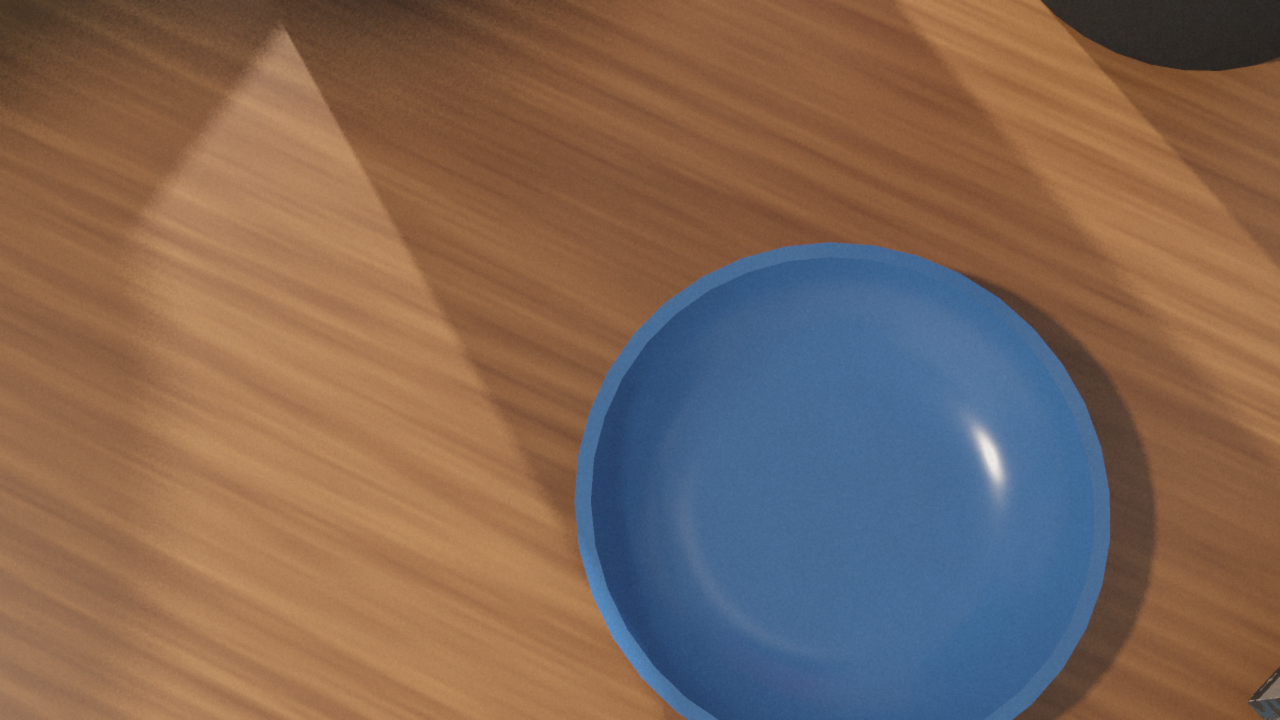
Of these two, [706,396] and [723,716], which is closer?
[723,716]

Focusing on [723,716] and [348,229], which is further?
[348,229]

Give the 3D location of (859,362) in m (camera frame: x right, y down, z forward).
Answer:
(0.044, 0.001, 0.325)

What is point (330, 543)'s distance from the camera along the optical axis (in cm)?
31.8

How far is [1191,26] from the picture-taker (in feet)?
1.083

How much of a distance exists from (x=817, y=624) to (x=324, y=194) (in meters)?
0.132

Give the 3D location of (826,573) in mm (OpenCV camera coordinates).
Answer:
(36, 41, 315)

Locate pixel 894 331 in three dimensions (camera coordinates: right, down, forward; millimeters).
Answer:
(50, -6, 322)

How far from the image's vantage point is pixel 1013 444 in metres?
0.317

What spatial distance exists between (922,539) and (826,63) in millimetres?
103

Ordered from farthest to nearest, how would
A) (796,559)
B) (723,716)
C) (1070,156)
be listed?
1. (1070,156)
2. (796,559)
3. (723,716)

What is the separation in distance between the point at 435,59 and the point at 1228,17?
0.530 feet

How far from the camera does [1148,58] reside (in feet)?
1.136

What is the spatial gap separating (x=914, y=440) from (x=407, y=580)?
0.103 m

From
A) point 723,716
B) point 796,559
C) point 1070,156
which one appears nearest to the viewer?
point 723,716

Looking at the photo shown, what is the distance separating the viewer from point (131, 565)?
1.035 feet

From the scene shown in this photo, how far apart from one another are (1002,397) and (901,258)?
3.4cm

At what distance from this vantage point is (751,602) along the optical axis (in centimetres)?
31.3

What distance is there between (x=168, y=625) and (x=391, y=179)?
99 mm

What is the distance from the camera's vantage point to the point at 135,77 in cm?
34.1

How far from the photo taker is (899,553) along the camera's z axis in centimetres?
31.6

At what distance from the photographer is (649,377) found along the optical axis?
1.026 feet

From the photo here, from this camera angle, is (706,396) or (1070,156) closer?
(706,396)
